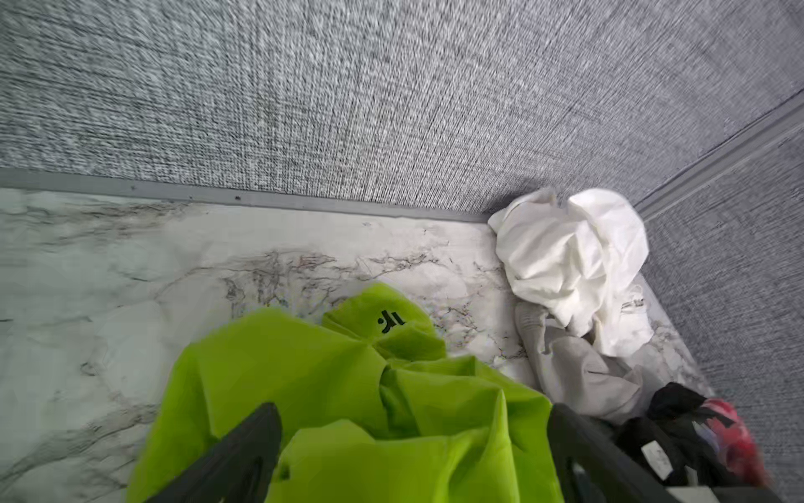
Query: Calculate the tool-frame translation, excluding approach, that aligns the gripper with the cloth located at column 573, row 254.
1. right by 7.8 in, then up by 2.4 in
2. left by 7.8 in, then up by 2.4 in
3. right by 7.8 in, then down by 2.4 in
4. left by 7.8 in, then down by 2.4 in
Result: 3.
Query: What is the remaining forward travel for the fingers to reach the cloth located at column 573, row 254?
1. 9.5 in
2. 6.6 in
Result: 1.
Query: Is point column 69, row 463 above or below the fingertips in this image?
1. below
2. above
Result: 1.
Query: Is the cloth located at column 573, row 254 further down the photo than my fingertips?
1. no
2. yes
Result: 1.
